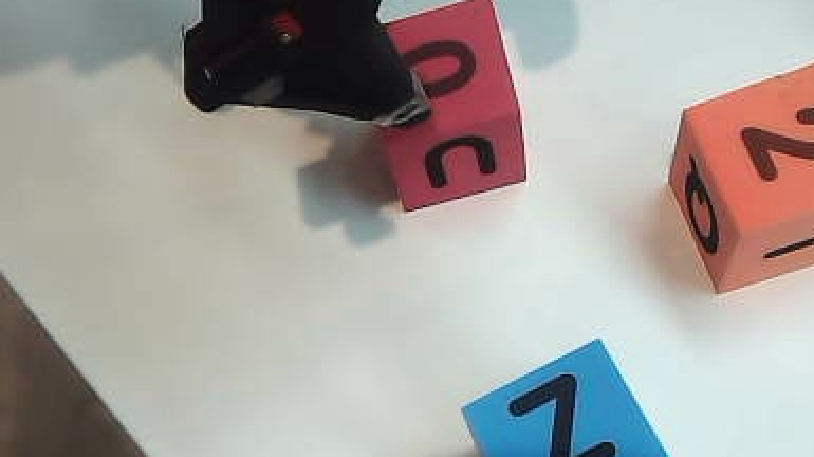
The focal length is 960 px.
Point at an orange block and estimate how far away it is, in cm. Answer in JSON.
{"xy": [779, 183], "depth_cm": 31.1}
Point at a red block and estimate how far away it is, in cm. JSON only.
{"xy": [464, 151], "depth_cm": 35.1}
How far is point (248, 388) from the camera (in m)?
0.371
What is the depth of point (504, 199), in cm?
38.0
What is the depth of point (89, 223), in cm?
40.4
